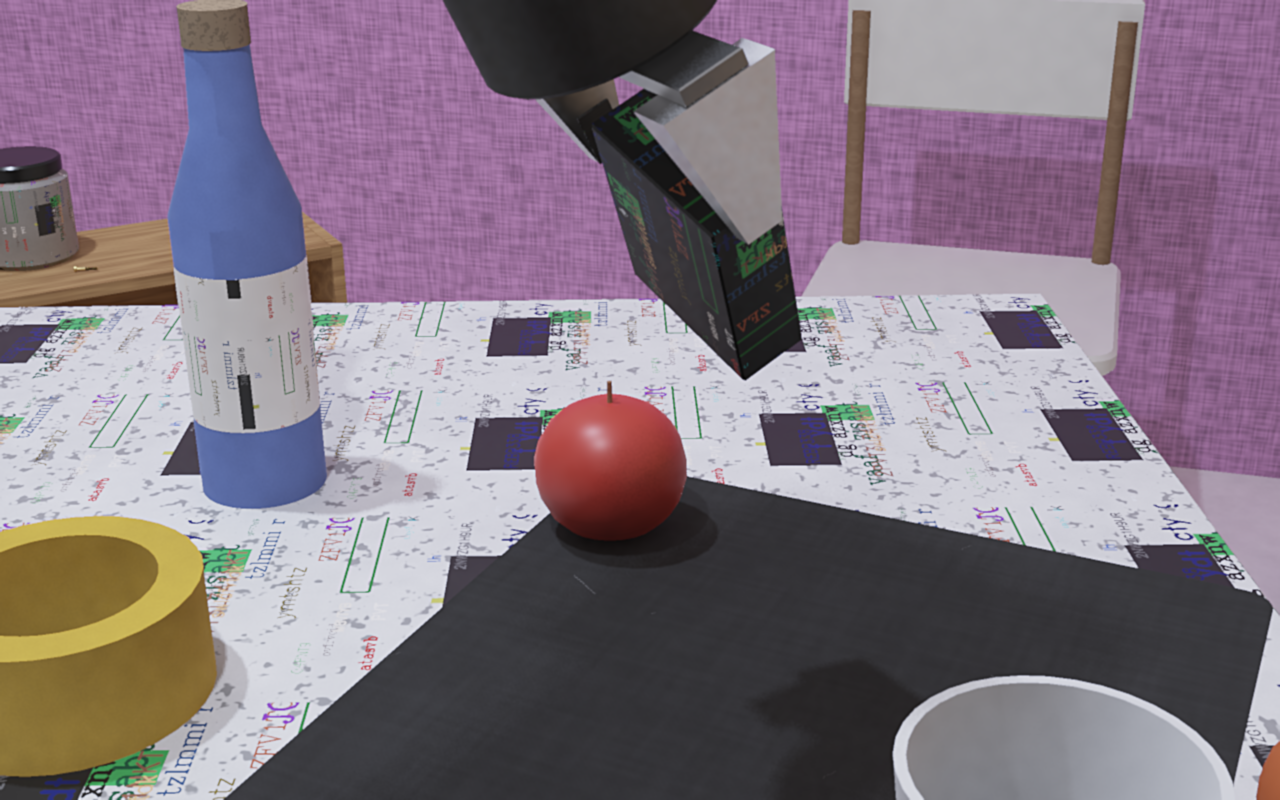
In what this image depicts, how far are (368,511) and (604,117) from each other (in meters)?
0.304

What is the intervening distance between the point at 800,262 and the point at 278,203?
220.2 centimetres

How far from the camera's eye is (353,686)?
0.623 metres

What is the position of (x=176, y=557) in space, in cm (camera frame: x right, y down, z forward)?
(-17.9, 6.1, 62.0)

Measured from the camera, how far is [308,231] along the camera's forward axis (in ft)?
5.144

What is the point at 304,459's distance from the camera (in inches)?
30.12

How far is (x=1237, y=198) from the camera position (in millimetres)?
2614

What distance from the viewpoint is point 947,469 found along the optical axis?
31.33 inches

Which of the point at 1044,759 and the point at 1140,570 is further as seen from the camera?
the point at 1140,570

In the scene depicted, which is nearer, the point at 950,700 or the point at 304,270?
the point at 950,700

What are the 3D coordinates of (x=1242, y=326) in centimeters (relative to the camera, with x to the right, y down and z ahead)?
(101.2, -12.4, 269.2)

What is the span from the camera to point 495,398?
881mm

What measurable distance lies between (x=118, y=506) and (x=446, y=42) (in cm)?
224.2

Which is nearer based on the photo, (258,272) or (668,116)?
(668,116)

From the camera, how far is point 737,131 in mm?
454

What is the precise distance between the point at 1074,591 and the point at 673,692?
18.8 centimetres

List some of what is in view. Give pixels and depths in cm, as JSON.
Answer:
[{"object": "box", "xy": [697, 249], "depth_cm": 50.2}]

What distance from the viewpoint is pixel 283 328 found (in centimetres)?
73.4
